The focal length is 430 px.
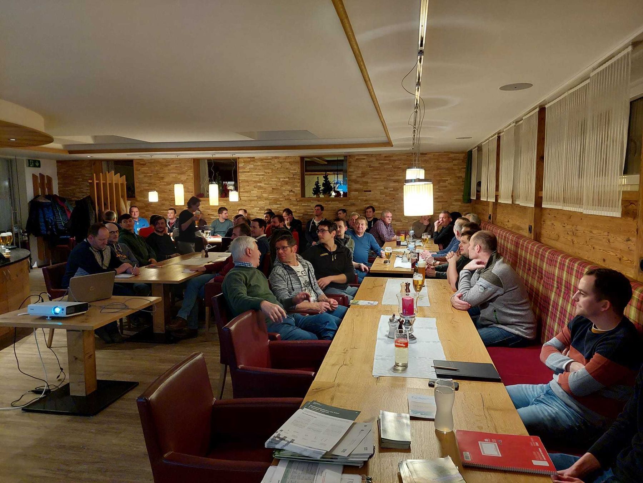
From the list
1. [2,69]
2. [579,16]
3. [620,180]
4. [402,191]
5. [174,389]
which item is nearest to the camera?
[174,389]

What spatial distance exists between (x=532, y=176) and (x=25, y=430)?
17.5 feet

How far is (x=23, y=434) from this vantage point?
10.1ft

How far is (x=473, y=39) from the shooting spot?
270 centimetres

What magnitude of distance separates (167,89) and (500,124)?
14.7 feet

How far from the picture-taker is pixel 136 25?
2682mm

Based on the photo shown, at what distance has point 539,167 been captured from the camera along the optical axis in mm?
4770

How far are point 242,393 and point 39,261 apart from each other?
11097 mm

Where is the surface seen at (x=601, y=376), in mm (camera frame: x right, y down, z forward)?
(1280, 618, 1964)

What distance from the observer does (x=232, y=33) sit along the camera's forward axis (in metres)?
2.83

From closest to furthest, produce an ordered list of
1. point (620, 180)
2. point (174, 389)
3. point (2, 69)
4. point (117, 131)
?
point (174, 389) → point (620, 180) → point (2, 69) → point (117, 131)

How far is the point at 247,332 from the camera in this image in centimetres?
249

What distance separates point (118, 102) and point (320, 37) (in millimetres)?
3075

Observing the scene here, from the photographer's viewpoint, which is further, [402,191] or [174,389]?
[402,191]

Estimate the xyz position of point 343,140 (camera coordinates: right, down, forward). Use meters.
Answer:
(0.48, -2.18, 9.30)

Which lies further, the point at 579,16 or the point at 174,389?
the point at 579,16

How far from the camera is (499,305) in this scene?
3400mm

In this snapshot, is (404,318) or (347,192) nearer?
(404,318)

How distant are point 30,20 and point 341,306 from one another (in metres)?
3.20

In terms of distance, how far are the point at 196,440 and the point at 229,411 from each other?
0.20 meters

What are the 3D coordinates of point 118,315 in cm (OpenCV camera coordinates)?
(-156, 57, 330)

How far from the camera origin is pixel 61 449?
114 inches

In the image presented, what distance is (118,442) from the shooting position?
2.97 meters
